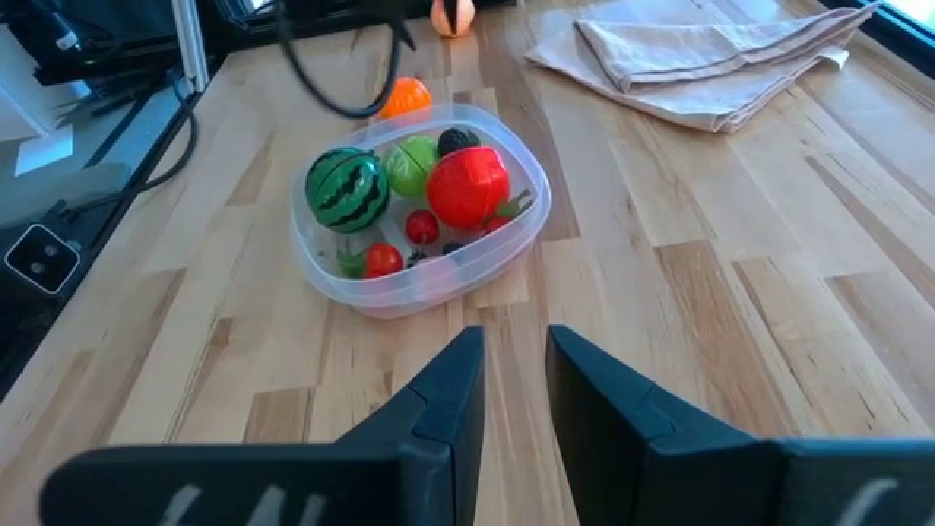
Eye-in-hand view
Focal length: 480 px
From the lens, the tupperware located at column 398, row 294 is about 27 cm away.
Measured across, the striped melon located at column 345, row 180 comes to 5 cm.
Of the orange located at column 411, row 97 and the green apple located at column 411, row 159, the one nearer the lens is the green apple.
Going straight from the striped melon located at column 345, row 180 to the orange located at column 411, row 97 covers 17 cm.
